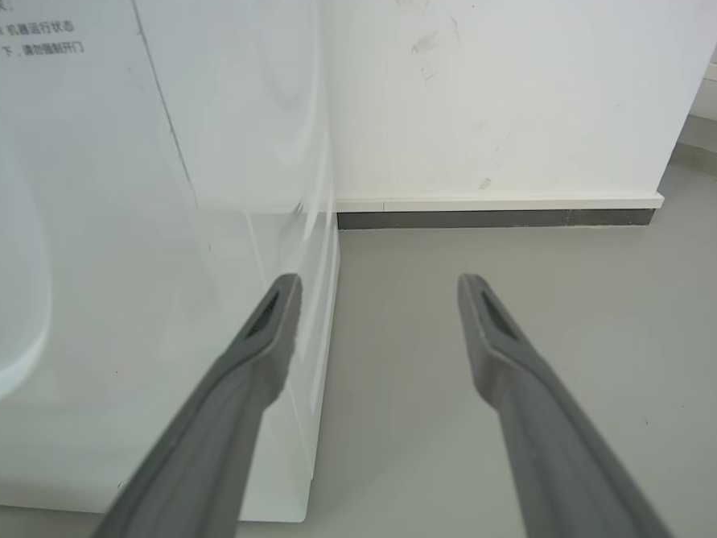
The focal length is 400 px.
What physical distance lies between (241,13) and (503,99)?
1.987 ft

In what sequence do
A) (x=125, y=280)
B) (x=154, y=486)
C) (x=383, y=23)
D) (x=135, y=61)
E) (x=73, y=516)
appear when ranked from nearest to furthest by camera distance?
(x=154, y=486), (x=135, y=61), (x=125, y=280), (x=73, y=516), (x=383, y=23)

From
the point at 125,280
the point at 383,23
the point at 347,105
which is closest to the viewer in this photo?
the point at 125,280

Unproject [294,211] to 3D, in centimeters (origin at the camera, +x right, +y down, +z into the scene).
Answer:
(-5.8, -5.2, 35.5)

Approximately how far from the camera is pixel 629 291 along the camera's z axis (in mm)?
700

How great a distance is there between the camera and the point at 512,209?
0.820 m

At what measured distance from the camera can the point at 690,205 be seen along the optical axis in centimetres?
89.6

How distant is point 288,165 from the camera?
34.0 centimetres

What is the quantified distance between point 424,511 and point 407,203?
0.564m

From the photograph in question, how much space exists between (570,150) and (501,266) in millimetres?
265

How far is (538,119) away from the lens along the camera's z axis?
720 mm

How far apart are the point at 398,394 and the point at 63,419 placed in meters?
0.394

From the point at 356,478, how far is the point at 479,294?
45.5 cm

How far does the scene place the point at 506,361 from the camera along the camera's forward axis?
81mm

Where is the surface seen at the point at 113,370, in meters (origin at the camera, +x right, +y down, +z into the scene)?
(-0.153, 0.063, 0.250)

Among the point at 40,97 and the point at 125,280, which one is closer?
the point at 40,97

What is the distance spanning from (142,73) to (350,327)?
0.558m

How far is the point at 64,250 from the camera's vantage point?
189 mm

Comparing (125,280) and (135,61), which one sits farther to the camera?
(125,280)

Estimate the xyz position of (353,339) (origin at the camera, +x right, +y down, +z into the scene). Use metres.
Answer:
(-0.008, 0.115, 0.648)

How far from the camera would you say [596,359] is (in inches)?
23.32

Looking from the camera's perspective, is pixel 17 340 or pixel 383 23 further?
pixel 383 23

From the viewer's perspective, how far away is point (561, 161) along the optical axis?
764mm
